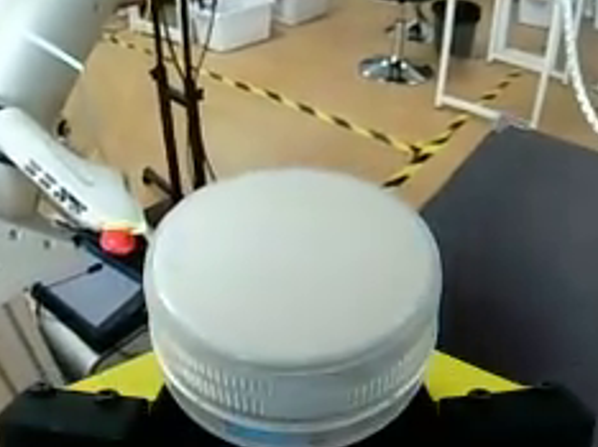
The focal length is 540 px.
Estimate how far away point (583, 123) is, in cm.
218.4
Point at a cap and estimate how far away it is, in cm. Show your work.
Pixel: (292, 279)
Edges: (149, 311), (435, 311)
Apparent size = 435 - 149 = 286 px
True size ~ 4.1 cm
Depth = focal length * true size / apparent size = 540 * 4.1 / 286 = 7.7 cm
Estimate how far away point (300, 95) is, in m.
2.31
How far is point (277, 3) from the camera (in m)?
2.97
